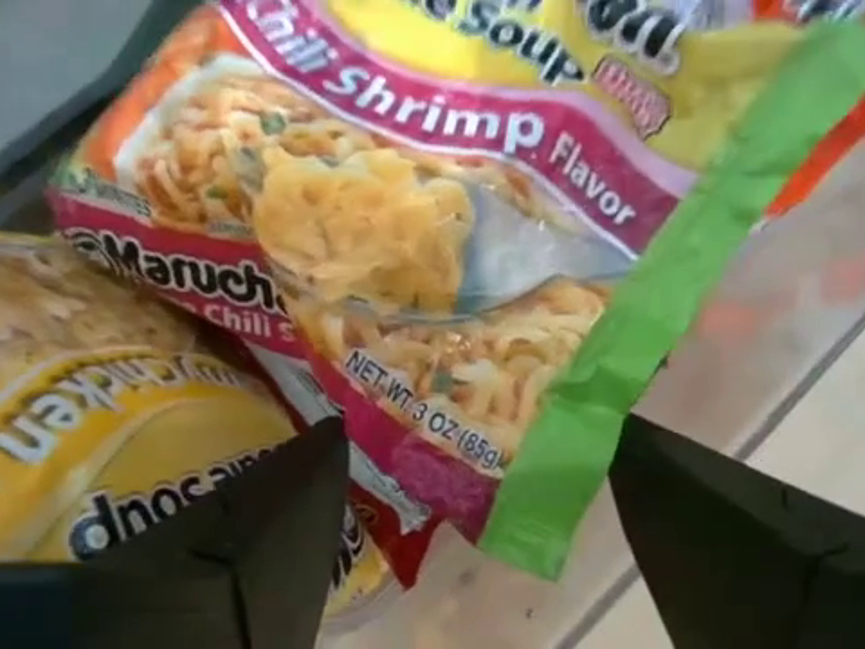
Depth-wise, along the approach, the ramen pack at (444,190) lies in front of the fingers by 14 mm.
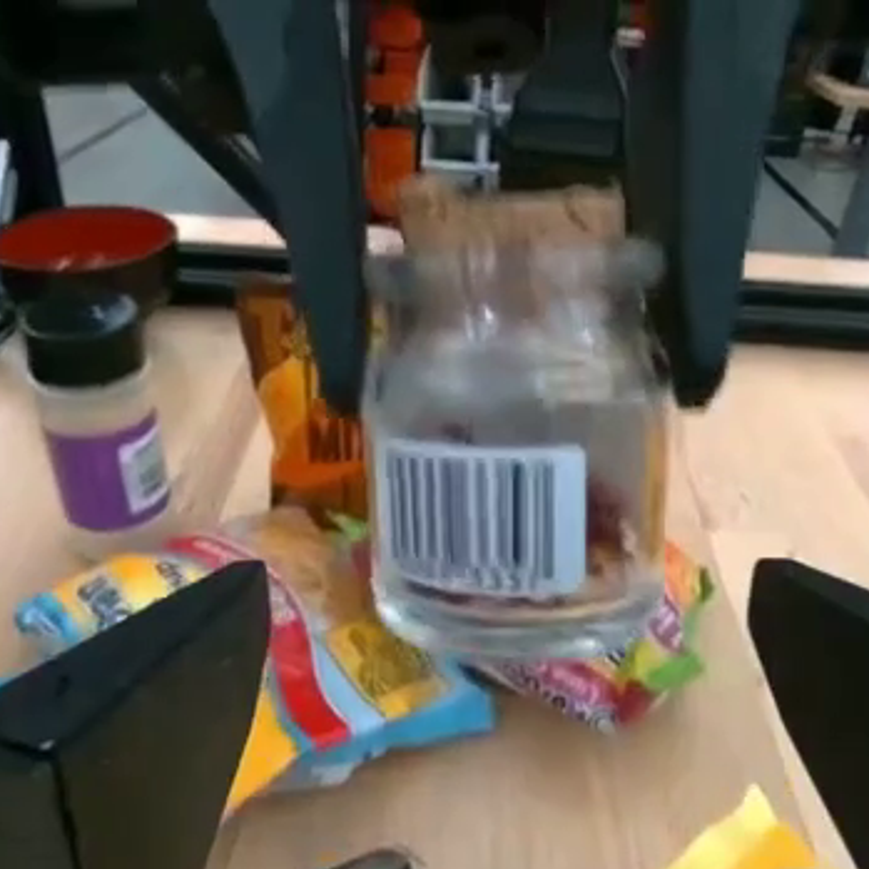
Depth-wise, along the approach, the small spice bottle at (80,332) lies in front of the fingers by 197 mm.
